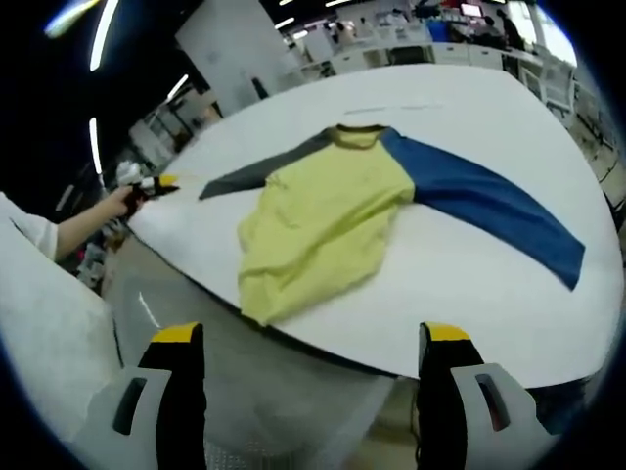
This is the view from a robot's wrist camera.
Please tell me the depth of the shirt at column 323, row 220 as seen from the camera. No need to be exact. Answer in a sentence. The distance from the camera to the shirt at column 323, row 220 is 30cm.
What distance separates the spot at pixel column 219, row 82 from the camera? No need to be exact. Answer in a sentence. The camera sees the spot at pixel column 219, row 82 at a depth of 231cm.
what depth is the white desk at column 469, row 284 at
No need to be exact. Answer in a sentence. The white desk at column 469, row 284 sits 18cm from the camera.
